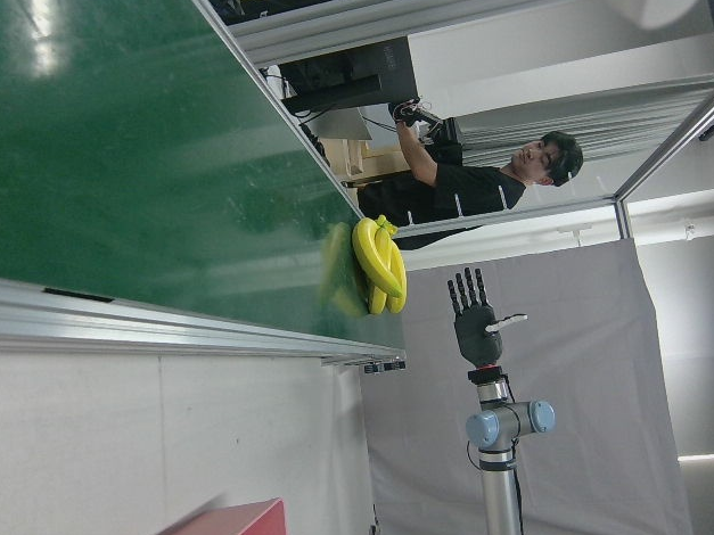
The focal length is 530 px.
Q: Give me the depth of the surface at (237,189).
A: 430mm
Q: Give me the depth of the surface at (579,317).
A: 1659mm
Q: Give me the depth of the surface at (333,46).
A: 638mm
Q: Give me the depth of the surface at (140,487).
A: 581mm
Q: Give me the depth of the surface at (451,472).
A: 1678mm
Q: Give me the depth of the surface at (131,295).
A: 270mm
